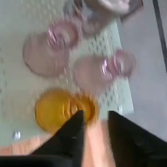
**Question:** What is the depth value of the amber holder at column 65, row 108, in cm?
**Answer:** 22.0 cm.

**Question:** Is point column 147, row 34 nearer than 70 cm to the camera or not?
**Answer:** No.

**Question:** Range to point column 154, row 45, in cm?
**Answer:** 180.5 cm.

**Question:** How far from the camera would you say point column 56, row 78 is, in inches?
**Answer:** 10.6 in.

